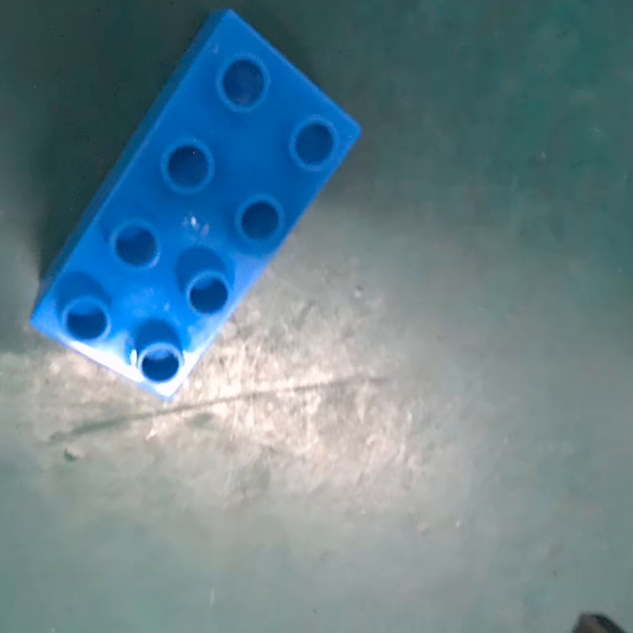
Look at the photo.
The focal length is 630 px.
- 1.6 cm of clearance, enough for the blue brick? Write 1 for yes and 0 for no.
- 0
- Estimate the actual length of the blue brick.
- 6.1 cm
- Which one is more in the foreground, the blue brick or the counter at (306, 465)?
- the blue brick
